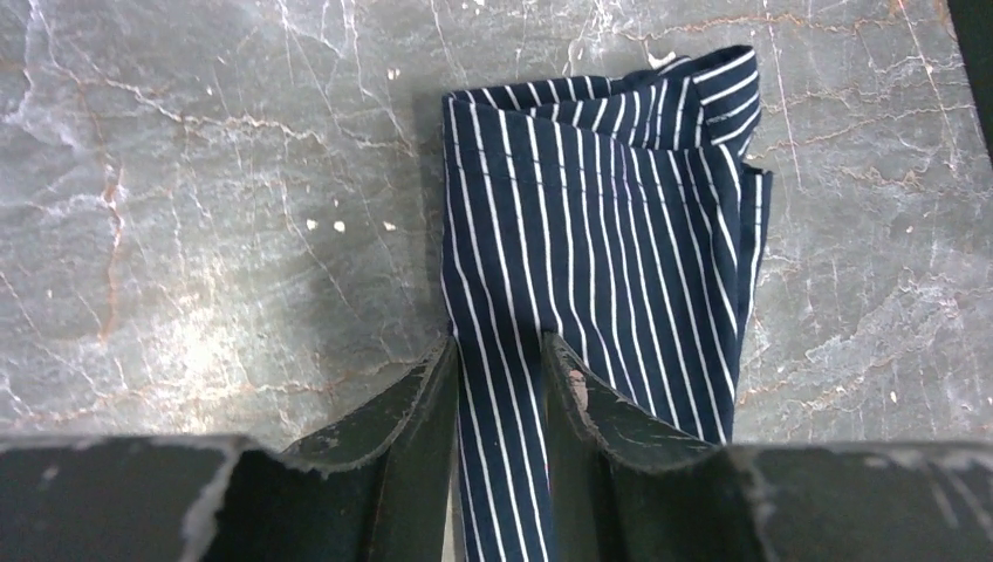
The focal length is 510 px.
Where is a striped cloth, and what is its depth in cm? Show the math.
Pixel: (608, 199)
Edge pixels: (451, 320), (753, 293)
Size in the image = √((753 - 451)² + (320 - 293)²) = 303 px
True size ≈ 9.5 cm
Depth = focal length × true size / size in the image = 510 × 9.5 / 303 = 16.0 cm
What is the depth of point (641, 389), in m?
0.16
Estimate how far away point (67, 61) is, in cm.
11.6
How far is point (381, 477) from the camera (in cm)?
5.8
